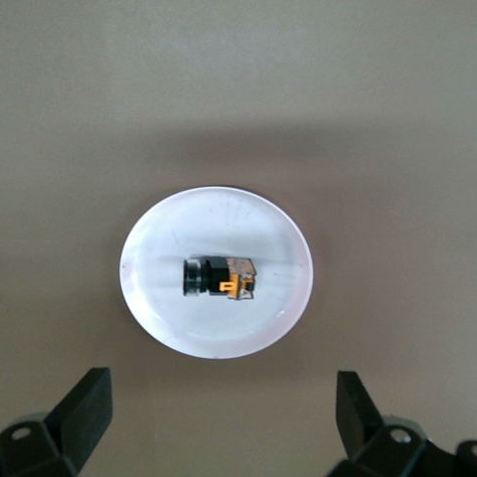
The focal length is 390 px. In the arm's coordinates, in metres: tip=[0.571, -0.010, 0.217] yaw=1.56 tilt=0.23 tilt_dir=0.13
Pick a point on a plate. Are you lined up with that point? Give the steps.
Plate: at (203, 221)
Where the gripper would land: (231, 226)
Gap right in the image ≈ -0.027 m
Gap up in the image ≈ 0.007 m
Image right, in the arm's axes = (cos(yaw), sin(yaw)) = (cos(1.56), sin(1.56)) = (0.011, 1.000)
Image up, in the arm's axes = (-sin(yaw), cos(yaw)) = (-1.000, 0.011)
Move = gap right * image right + gap up * image up = -0.027 * (0.011, 1.000) + 0.007 * (-1.000, 0.011) = (-0.007, -0.027) m
New position = tip + move = (0.571, -0.010) + (-0.007, -0.027) = (0.564, -0.037) m
Distance to move = sqrt((-0.007)^2 + (-0.027)^2) = 0.028 m
Lined up (within 0.02 m)? 0.028 >= 0.02, so no
